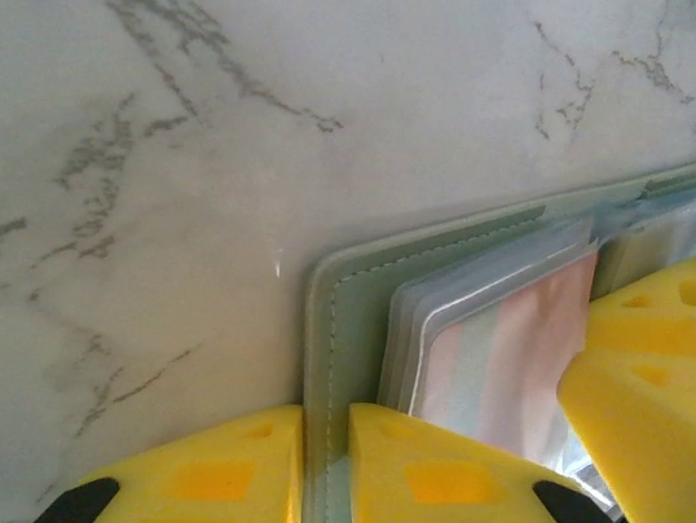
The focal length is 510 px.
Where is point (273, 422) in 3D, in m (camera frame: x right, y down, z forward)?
(-0.012, 0.026, 0.079)

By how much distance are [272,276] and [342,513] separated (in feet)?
0.18

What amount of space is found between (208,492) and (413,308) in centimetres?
4.0

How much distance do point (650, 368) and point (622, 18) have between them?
0.07 meters

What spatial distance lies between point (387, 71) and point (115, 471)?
66mm

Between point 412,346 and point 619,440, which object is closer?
point 412,346

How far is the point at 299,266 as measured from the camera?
0.08 metres

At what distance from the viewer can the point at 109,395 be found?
0.213ft

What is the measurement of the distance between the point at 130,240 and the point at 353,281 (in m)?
0.03

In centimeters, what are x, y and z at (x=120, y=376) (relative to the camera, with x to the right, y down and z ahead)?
(-3.0, 1.5, 6.5)

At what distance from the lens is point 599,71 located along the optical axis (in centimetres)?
10.3

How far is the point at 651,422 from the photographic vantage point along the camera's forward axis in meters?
0.09

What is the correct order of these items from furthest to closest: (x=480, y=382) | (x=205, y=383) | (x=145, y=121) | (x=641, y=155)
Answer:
(x=641, y=155) → (x=480, y=382) → (x=205, y=383) → (x=145, y=121)

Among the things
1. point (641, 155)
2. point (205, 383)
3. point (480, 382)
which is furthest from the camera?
point (641, 155)

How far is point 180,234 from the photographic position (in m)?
0.06

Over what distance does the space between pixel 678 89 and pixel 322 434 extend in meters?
0.12

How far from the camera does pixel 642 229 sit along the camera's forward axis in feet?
0.39

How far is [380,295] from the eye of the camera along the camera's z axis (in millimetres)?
83

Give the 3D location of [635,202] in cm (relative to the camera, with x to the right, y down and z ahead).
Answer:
(7.2, -1.5, 13.0)

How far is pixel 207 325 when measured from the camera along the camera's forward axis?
7.0 centimetres

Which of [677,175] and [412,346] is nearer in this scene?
[412,346]

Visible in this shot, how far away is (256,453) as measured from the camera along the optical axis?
2.75 inches

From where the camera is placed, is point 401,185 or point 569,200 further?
point 569,200
